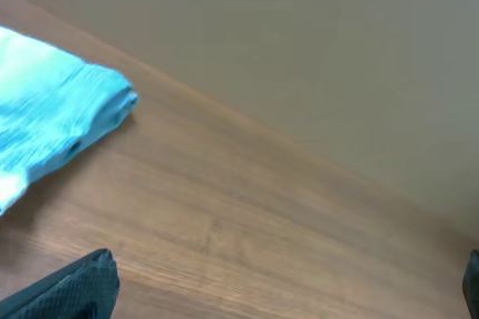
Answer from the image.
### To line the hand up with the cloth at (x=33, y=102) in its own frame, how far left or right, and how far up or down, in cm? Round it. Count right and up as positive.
[-24, -4]

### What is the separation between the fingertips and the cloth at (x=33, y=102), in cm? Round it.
33

